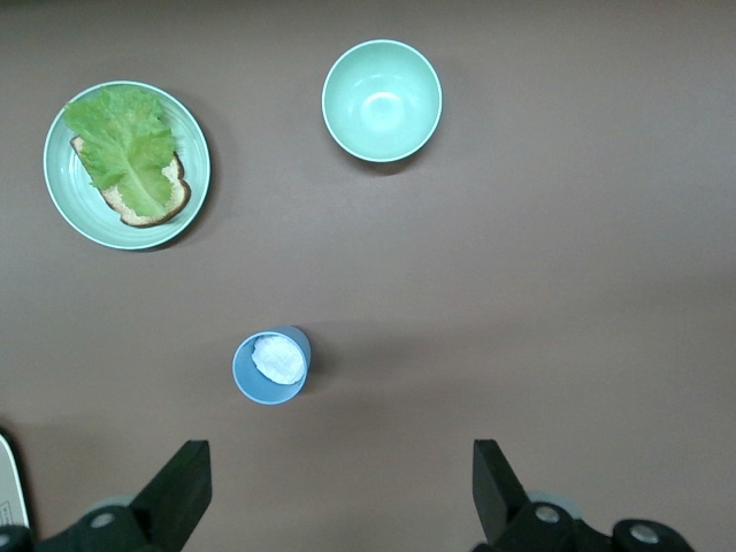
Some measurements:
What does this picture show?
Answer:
A robot gripper is above a grey-brown surface with several pieces of tableware on it, including a plate holding bread topped with lettuce.
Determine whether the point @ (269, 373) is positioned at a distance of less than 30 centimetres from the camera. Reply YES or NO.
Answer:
NO
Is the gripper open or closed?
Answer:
The gripper is open.
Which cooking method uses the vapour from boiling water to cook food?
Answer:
Steaming
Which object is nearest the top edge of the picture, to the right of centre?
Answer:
It is an empty mint-green bowl.
